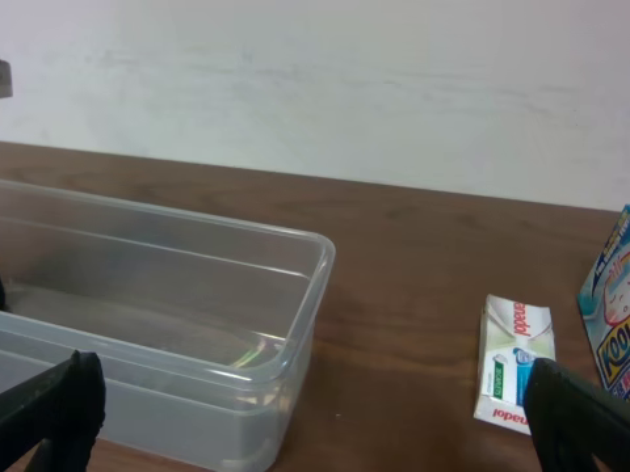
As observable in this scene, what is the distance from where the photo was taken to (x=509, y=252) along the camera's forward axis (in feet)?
1.56

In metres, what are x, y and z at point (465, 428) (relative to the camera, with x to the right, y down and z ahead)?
(0.099, 0.127, 0.281)

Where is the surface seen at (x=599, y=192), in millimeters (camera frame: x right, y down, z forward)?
(383, -59, 569)

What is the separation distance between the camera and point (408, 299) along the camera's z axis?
39.3 cm

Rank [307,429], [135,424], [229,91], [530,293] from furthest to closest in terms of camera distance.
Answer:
1. [229,91]
2. [530,293]
3. [307,429]
4. [135,424]

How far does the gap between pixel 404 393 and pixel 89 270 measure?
274 mm

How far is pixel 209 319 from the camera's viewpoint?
35.4cm

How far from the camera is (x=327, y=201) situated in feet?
1.85

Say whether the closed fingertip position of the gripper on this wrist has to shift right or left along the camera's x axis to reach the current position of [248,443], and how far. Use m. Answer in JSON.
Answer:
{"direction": "left", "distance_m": 0.035}

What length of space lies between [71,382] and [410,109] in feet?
1.79

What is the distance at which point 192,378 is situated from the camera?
0.654 ft

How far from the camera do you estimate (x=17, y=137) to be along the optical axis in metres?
0.69

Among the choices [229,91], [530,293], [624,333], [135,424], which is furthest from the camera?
[229,91]

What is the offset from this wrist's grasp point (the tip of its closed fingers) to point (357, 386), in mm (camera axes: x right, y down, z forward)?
(31, 73, 211)

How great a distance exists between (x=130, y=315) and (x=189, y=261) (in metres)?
0.08

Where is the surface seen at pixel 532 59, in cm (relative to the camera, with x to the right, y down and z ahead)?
(26.0, -21.1, 50.5)

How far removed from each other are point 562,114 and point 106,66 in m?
0.62

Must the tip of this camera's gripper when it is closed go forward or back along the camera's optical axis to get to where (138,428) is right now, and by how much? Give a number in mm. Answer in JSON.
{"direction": "forward", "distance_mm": 152}

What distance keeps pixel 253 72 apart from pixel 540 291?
43.8 centimetres

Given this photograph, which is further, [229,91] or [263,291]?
[229,91]

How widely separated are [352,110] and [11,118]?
550mm

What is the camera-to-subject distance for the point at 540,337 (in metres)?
0.31

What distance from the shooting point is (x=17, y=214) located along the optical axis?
0.34 meters

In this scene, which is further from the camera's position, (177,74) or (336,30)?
(177,74)

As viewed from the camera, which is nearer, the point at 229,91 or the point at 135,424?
the point at 135,424

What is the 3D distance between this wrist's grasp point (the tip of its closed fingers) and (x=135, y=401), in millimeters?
171

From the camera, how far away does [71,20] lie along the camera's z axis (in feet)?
1.91
